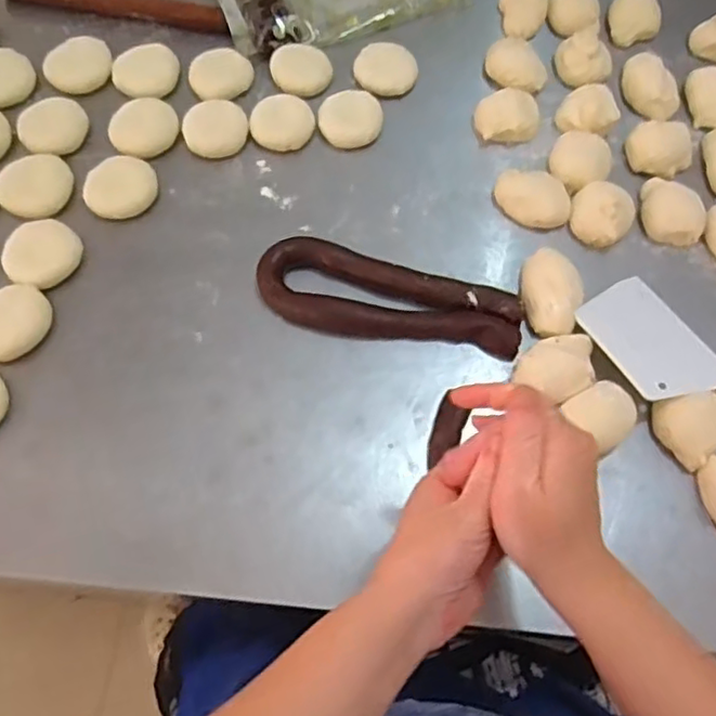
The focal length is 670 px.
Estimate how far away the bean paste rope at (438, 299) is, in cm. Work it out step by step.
Edges: (256, 267), (520, 343)
Physical size: about 25.3 cm
Apparent size = sqrt((520 - 256)^2 + (343 - 267)^2) = 275 px
Distance = focal length * physical size / apparent size = 670 * 25.3 / 275 = 61.6 cm
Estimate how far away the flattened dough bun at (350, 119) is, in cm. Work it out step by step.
Edges: (317, 119), (383, 119)
Physical size: about 7.1 cm
Apparent size = 383 - 317 = 66 px
Distance = focal length * physical size / apparent size = 670 * 7.1 / 66 = 72.1 cm
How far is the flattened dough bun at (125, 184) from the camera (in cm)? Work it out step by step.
Edges: (82, 188), (159, 188)
Physical size: about 7.6 cm
Apparent size = 159 - 82 = 77 px
Distance = focal length * physical size / apparent size = 670 * 7.6 / 77 = 66.1 cm
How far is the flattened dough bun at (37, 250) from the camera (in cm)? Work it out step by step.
Edges: (1, 254), (83, 254)
Physical size: about 7.7 cm
Apparent size = 83 - 1 = 82 px
Distance = focal length * physical size / apparent size = 670 * 7.7 / 82 = 62.9 cm
